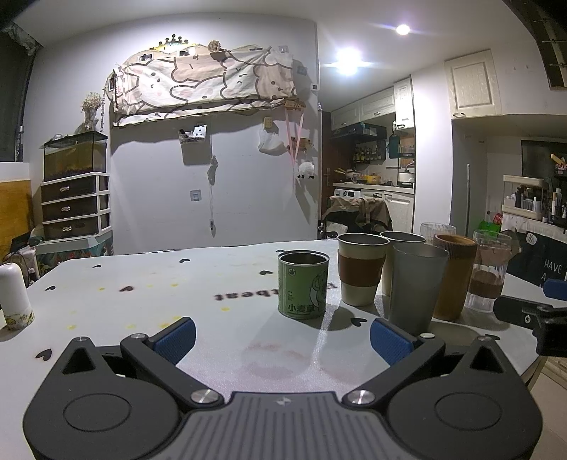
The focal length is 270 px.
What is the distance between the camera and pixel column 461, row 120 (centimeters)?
Approximately 132.9 centimeters.
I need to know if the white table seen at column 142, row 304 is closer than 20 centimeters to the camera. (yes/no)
No
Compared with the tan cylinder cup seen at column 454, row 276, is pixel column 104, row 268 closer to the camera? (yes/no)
No
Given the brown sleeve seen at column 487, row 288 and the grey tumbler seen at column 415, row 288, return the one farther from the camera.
the brown sleeve
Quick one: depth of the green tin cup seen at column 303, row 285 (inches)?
I'd estimate 13.5 inches.
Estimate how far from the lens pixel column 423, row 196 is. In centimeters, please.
It's about 186.6 centimeters away.
